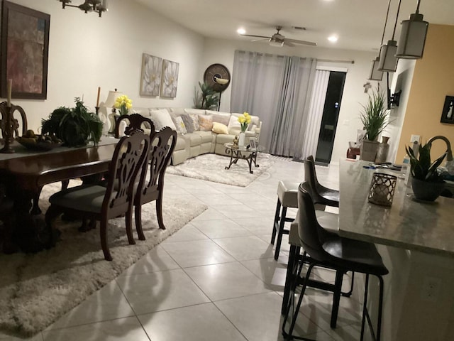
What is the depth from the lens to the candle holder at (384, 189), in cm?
185.0
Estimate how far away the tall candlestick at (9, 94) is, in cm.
257.6
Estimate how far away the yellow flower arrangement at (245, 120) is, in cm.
678.1
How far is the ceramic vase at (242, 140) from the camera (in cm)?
667.6
